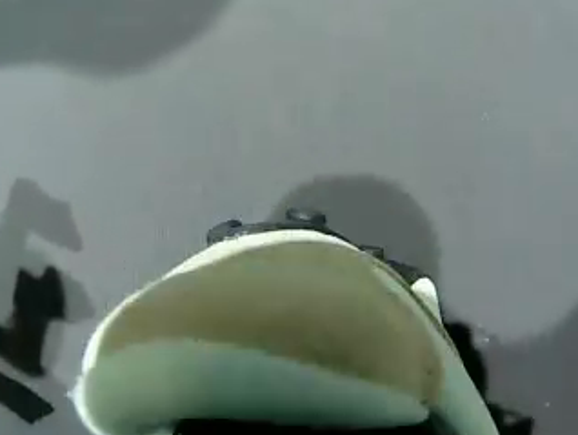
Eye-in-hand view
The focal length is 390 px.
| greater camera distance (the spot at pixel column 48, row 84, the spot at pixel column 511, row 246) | spot at pixel column 48, row 84 |
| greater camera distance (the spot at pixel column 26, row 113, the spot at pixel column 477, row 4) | spot at pixel column 26, row 113 |
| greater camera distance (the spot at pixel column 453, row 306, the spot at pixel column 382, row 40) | spot at pixel column 382, row 40 |
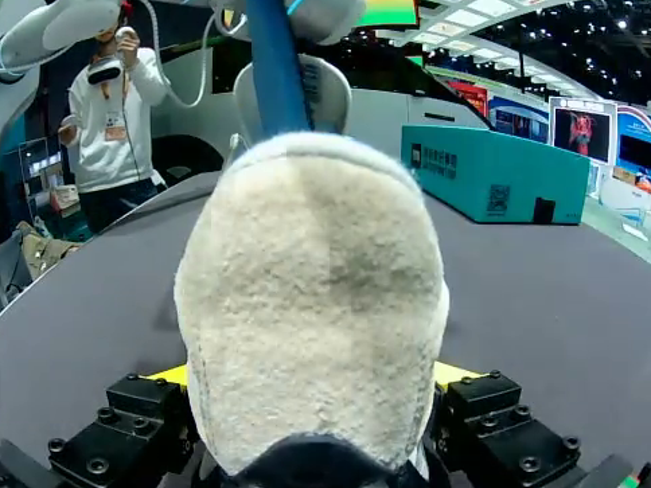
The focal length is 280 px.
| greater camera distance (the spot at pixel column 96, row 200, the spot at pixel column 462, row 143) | spot at pixel column 96, row 200 |
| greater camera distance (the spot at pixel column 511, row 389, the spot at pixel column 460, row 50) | spot at pixel column 460, row 50 |
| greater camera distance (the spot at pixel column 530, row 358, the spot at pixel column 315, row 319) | spot at pixel column 530, row 358 |
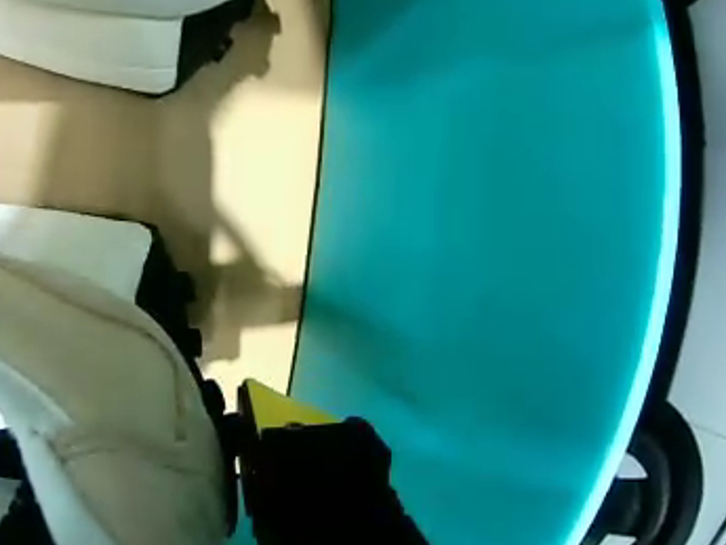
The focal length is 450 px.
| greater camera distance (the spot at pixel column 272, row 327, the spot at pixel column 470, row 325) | spot at pixel column 272, row 327 |
